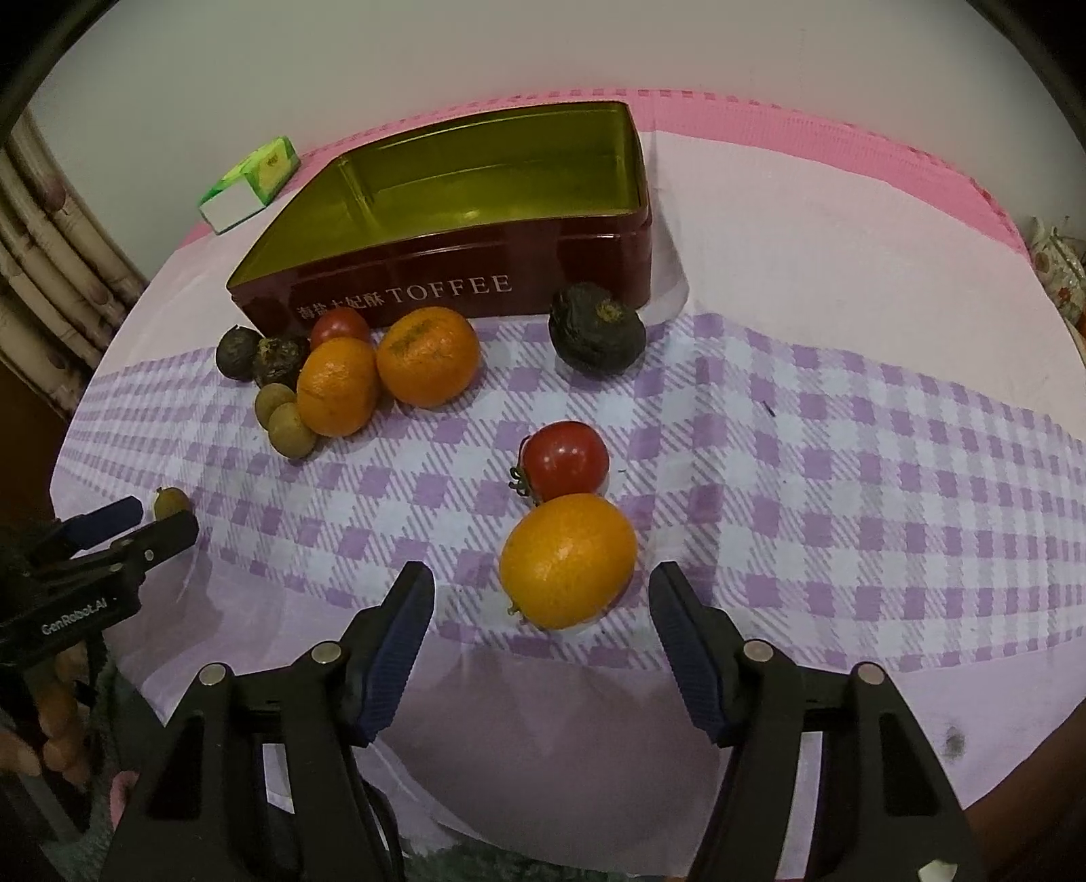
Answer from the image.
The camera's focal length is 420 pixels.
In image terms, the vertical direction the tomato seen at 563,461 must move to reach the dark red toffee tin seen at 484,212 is up.
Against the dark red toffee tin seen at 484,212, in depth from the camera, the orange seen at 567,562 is closer.
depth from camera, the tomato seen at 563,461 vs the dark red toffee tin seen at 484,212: closer
